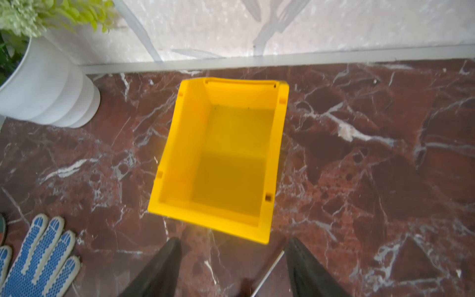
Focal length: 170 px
Looking from the bottom of the picture upward, is the blue-dotted glove seen later than the white flowerpot? no
Relative to the white flowerpot, is steering to the left a move toward or away from it? toward
